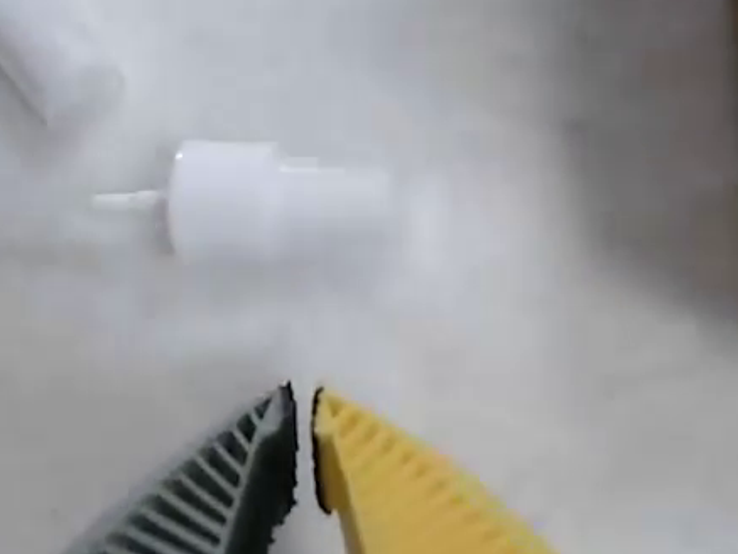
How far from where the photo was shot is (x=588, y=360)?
0.147m

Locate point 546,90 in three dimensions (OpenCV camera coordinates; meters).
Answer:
(0.036, -0.038, 0.156)

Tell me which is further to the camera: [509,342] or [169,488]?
[509,342]

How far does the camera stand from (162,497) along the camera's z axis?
0.099 metres

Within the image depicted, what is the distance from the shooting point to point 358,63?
0.161m

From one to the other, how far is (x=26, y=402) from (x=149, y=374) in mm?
28

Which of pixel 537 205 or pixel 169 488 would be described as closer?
pixel 169 488

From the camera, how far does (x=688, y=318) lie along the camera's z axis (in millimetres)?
146

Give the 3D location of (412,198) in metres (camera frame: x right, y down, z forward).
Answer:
(0.009, -0.016, 0.155)

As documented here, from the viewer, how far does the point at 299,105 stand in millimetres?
161

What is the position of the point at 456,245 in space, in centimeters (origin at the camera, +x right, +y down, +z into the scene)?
(1.8, -0.6, 15.3)

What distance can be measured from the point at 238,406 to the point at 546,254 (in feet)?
0.224

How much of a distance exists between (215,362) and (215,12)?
0.077 m

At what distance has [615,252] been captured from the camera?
149 mm

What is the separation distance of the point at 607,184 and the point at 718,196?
21 millimetres

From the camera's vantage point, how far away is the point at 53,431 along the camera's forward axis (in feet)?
0.517

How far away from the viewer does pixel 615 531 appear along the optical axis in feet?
0.466

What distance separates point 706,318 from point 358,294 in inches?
2.61

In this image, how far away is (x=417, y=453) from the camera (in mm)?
113

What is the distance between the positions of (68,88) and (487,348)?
10.5cm
